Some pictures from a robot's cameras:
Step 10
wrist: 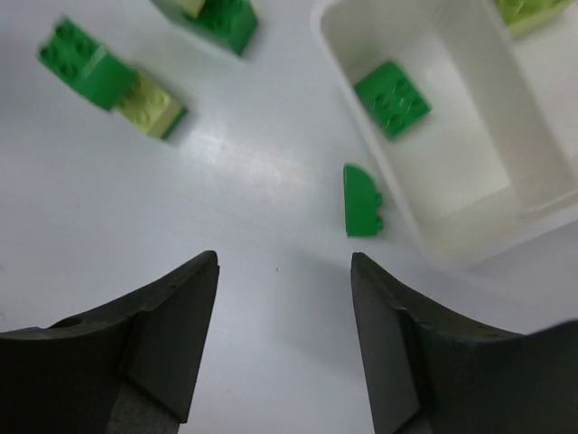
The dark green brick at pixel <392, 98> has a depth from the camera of twenty-two centimetres.
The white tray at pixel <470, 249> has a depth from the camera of seventeen centimetres.
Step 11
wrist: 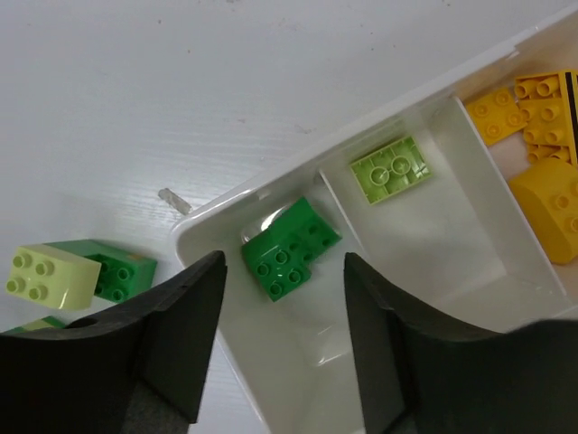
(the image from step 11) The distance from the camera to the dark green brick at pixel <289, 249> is twenty-five centimetres.
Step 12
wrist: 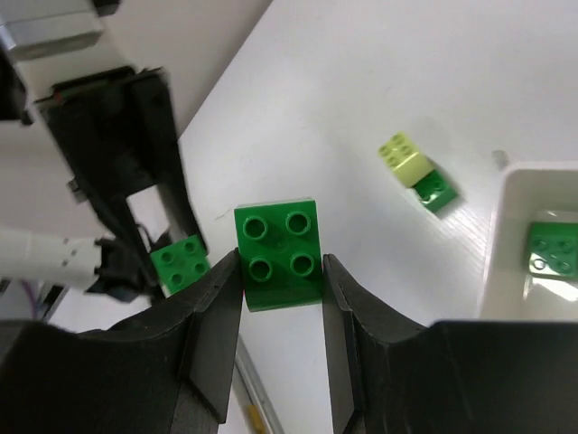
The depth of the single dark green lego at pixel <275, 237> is fourteen centimetres.
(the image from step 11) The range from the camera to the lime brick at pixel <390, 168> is twenty-four centimetres.
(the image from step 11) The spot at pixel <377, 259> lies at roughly twenty-six centimetres from the camera.
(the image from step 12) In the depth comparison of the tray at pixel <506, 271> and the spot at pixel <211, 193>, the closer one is the tray at pixel <506, 271>.
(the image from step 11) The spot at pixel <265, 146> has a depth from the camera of twenty-eight centimetres.
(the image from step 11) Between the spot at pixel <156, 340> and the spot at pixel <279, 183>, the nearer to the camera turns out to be the spot at pixel <156, 340>.
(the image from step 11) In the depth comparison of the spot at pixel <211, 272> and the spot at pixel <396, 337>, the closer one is the spot at pixel <396, 337>.
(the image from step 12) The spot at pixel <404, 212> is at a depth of forty centimetres.
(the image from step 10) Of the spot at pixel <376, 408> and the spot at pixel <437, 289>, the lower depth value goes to the spot at pixel <376, 408>.
